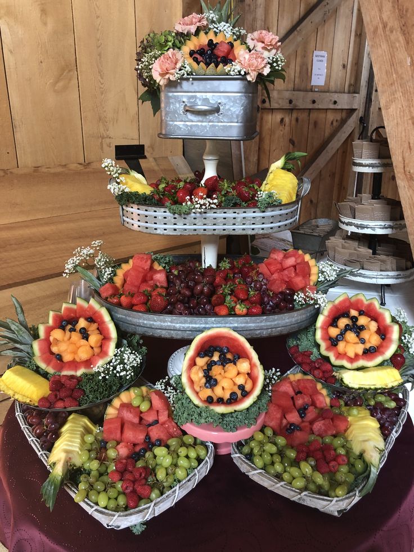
Depth-wise, which is further back, point x=382, y=333 or the pineapple wedge at x=66, y=454? Use a full sentence. Depth comparison of point x=382, y=333 and the pineapple wedge at x=66, y=454: the farther is point x=382, y=333.
Where along the depth axis is the watermelon rind at x=234, y=348, counting from the camera? Use a full sentence. The watermelon rind at x=234, y=348 appears at a camera distance of 132 centimetres.
Is the fruit platter at x=319, y=444 more distant from the camera than 300 centimetres? Return a boolean. false
